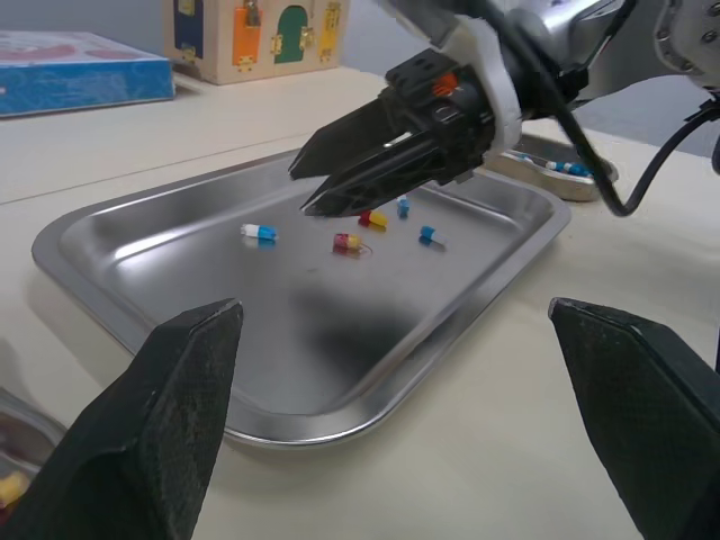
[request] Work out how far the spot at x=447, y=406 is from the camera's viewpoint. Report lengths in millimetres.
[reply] 178
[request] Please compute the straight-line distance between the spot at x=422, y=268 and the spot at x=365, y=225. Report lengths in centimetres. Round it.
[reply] 6
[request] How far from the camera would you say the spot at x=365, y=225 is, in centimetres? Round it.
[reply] 31
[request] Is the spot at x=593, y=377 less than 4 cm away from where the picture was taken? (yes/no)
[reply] no
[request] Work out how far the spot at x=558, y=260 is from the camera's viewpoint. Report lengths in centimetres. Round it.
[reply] 30
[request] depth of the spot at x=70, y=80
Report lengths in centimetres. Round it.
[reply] 45
